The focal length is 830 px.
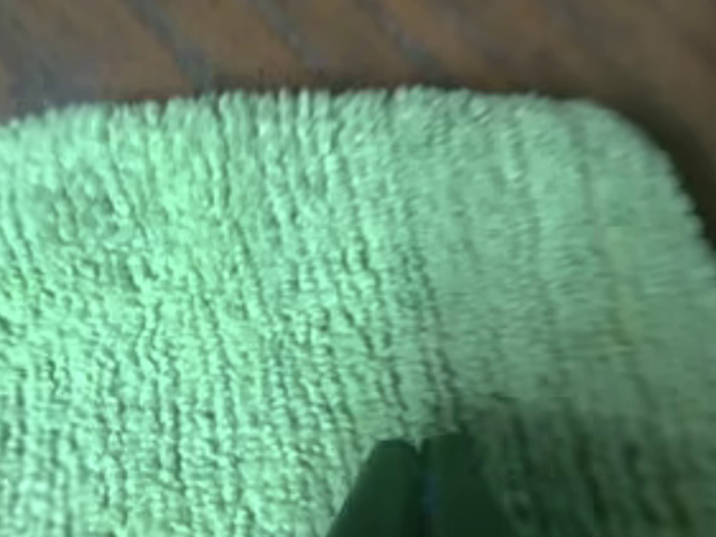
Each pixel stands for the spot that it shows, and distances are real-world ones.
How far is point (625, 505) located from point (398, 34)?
2.97 inches

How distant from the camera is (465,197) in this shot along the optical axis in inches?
4.72

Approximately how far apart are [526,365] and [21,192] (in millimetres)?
77

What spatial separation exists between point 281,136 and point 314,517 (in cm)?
5.5

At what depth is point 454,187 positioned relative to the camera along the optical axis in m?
0.12

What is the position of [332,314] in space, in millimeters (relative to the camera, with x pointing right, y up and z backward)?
(-3, -6, -120)

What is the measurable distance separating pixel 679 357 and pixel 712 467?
16 millimetres

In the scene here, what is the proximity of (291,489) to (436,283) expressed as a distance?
0.116 ft

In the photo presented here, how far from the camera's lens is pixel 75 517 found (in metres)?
0.12

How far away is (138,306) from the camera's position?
0.397 ft

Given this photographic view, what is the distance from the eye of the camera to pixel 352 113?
0.398 feet

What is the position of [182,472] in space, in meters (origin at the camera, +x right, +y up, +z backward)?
(-0.024, -0.028, -0.121)

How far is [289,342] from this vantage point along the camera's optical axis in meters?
0.12

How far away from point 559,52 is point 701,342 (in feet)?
0.16

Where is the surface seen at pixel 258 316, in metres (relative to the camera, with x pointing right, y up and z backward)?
(-0.014, -0.007, -0.121)

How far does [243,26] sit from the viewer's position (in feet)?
0.40

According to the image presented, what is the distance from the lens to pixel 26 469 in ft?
0.40

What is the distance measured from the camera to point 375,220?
0.395ft
